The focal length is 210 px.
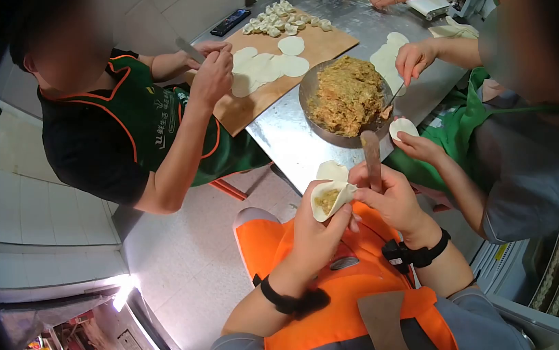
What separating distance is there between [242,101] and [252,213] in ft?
1.186

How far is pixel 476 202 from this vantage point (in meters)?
0.290

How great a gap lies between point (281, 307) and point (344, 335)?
0.112 m

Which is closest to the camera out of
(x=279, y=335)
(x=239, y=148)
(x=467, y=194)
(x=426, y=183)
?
(x=279, y=335)

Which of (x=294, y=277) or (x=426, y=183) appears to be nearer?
(x=294, y=277)

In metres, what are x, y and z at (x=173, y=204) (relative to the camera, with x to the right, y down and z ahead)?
(-0.231, 0.059, 0.411)

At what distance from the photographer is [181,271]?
3.605 ft

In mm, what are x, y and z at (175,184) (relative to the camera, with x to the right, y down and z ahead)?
(-215, 17, 397)

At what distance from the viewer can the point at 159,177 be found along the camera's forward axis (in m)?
0.390

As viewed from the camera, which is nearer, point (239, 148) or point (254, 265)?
point (254, 265)

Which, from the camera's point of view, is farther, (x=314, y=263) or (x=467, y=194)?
(x=467, y=194)

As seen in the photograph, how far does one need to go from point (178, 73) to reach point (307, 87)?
36.2cm

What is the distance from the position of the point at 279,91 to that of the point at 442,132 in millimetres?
482

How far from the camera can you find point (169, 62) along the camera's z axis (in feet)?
1.551

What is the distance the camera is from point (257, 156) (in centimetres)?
78.3

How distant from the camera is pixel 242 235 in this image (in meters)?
0.622

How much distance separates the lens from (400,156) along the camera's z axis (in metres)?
0.559

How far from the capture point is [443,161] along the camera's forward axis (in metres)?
0.335

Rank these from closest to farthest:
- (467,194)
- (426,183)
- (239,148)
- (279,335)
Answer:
(279,335), (467,194), (426,183), (239,148)

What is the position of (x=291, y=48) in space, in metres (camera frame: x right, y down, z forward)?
(0.028, -0.372, 0.539)

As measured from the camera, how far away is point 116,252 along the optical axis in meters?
1.153

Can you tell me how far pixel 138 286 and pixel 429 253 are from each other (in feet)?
5.422

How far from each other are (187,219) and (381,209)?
1162mm
